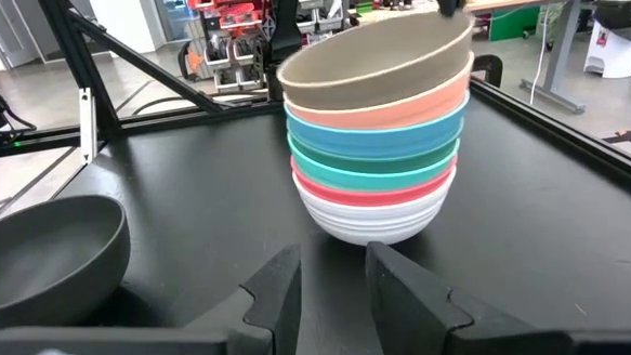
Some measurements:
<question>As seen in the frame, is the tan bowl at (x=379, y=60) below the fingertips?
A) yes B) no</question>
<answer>B</answer>
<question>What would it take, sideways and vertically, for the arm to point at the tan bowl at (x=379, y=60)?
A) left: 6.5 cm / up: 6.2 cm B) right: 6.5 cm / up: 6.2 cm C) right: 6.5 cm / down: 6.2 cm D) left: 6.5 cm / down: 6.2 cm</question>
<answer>B</answer>
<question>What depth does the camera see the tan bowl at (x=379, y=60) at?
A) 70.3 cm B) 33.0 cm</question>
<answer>B</answer>
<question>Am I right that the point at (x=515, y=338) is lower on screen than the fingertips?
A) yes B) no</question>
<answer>A</answer>
